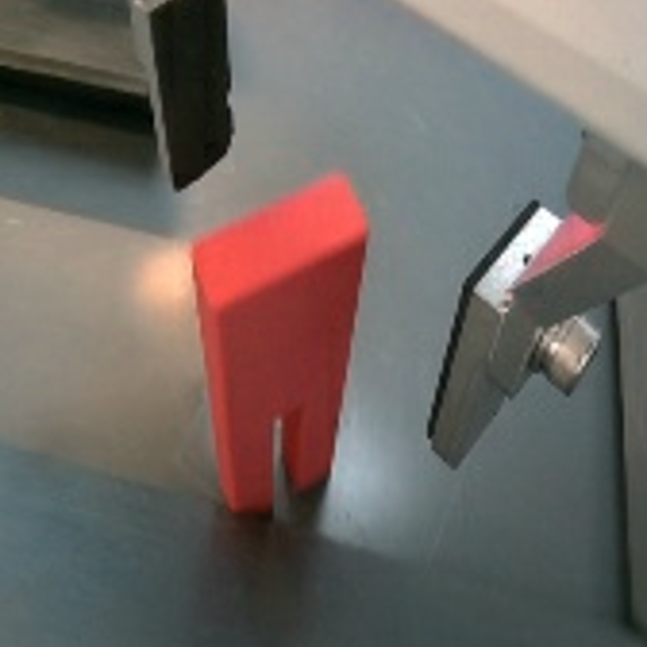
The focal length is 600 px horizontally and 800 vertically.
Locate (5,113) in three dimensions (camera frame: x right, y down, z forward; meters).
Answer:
(-0.157, -0.078, 0.293)

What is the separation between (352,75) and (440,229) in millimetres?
85

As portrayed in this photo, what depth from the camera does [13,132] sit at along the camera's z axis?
0.941ft

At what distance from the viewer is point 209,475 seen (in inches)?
8.61

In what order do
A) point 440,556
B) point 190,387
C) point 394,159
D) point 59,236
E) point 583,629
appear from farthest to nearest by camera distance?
point 394,159, point 59,236, point 190,387, point 440,556, point 583,629

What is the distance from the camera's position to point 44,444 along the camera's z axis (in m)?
0.219

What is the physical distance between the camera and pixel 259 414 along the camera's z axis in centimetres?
16.8

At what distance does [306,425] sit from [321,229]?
6.2cm

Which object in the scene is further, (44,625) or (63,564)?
(63,564)

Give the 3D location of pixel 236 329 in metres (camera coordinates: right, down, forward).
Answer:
(-0.020, 0.001, 0.137)

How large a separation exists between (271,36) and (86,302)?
0.502 feet

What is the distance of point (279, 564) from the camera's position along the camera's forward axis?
183 mm

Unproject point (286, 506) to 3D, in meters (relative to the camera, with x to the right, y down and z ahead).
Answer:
(-0.013, 0.050, 0.216)

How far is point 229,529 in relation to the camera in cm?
19.3

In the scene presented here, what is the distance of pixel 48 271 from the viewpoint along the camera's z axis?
253 mm

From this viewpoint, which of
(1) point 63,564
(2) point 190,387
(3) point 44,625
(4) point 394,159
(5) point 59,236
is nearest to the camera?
(3) point 44,625

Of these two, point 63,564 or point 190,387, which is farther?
point 190,387

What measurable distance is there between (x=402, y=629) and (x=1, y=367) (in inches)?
6.78

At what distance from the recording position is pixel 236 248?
0.137 meters

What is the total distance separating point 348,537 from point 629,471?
0.105 metres

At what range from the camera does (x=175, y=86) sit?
0.153 metres

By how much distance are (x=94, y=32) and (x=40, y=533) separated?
21.7 cm

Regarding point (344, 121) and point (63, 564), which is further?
point (344, 121)
